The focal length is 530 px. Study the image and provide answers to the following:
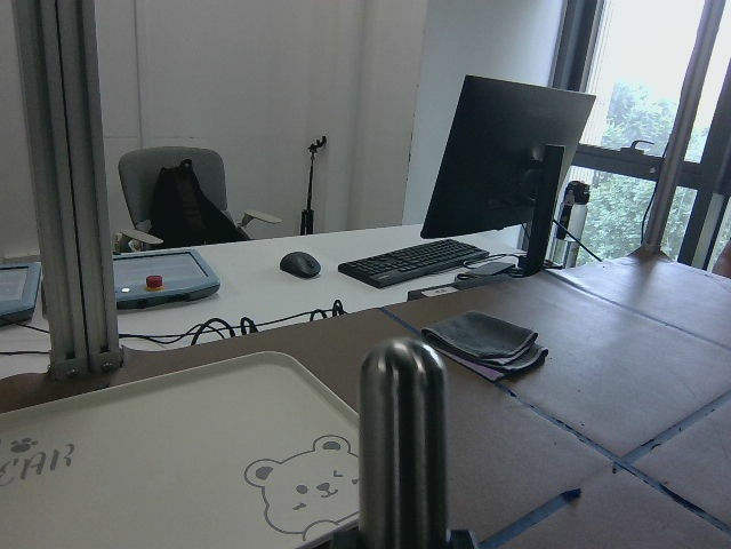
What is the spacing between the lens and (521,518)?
429 millimetres

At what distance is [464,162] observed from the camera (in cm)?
103.9

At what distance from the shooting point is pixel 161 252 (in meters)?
1.19

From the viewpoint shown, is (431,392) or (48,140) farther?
(48,140)

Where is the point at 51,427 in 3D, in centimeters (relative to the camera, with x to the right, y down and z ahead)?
(-28.5, 13.5, 48.0)

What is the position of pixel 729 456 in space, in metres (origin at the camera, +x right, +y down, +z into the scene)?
(0.367, 0.181, 0.533)

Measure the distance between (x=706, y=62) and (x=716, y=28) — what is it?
6.6 cm

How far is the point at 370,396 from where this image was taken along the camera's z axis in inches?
4.76

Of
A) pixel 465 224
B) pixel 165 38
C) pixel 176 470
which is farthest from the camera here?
pixel 165 38

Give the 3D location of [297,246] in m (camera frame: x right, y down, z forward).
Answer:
(-0.184, -0.084, 1.429)

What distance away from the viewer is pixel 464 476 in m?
0.47

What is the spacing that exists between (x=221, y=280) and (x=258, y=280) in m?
0.08

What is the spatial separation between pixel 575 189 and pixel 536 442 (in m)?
0.96

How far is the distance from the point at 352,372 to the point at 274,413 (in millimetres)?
121

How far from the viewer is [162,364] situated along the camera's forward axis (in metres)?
0.60

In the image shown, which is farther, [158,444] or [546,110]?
[546,110]

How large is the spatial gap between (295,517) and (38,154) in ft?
1.26

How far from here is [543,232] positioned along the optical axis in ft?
3.87

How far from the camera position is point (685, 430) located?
57.1cm

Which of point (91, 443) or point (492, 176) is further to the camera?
point (492, 176)

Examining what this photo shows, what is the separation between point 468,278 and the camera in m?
1.16

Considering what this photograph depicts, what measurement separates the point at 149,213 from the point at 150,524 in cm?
177.9

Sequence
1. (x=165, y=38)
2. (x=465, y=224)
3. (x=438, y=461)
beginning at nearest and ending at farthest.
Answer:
(x=438, y=461) < (x=465, y=224) < (x=165, y=38)
